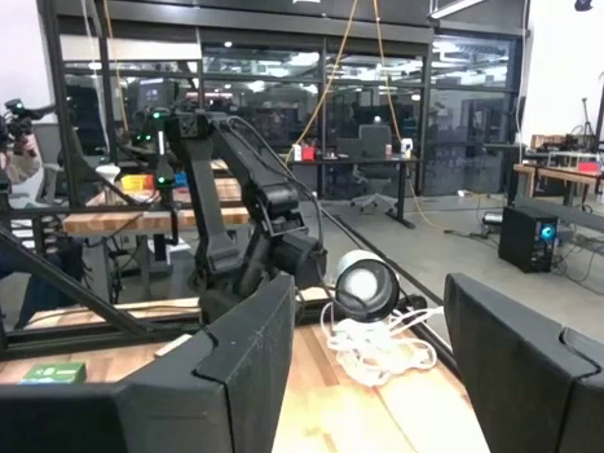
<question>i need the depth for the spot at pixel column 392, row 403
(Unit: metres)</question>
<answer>Approximately 0.608 metres.</answer>
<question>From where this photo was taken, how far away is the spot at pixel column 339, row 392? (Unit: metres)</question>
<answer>The camera is 0.636 metres from the spot at pixel column 339, row 392.</answer>
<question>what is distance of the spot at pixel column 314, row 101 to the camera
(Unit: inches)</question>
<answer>The camera is 191.8 inches from the spot at pixel column 314, row 101.</answer>
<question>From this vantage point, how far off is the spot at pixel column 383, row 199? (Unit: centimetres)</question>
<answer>523.7 centimetres.</answer>
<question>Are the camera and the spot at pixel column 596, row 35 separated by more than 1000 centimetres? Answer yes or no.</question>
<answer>No</answer>
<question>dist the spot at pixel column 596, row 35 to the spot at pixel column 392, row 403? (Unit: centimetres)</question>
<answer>Best guess: 561.1 centimetres.</answer>
